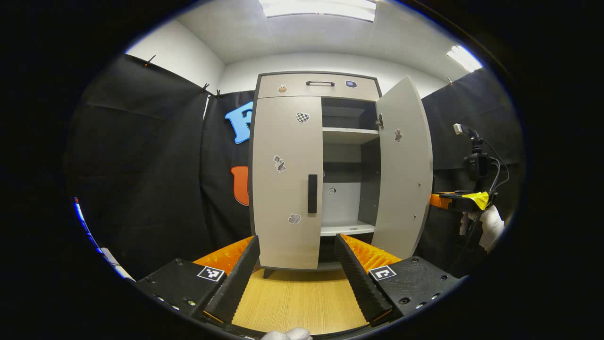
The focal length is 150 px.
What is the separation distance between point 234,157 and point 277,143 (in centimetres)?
35.4

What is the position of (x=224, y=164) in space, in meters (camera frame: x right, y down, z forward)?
(-0.388, -0.042, 0.694)

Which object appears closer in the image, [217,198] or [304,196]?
[304,196]

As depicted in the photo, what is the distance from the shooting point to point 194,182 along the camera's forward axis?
0.66 meters

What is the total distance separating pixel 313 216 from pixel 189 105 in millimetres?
938

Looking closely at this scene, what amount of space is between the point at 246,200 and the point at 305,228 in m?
0.38

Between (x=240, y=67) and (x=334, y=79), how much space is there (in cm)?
81.5

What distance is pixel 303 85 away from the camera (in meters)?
0.42

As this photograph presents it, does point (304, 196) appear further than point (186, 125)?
No

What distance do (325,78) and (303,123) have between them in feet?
0.71

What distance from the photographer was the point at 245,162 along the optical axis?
2.280 feet

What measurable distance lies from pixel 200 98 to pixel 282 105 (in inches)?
25.11

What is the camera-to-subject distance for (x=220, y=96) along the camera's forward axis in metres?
0.68

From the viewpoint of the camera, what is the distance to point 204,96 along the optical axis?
66.6 cm

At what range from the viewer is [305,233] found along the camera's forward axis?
1.474 ft

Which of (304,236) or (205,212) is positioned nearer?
(304,236)

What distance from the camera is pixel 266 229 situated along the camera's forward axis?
0.45m

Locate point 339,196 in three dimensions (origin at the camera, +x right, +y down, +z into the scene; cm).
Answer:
(15.0, 10.8, 56.9)

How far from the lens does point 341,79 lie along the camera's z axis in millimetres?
430

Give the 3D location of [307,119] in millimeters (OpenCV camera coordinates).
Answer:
(20, -185, 446)

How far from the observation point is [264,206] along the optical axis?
44.7cm
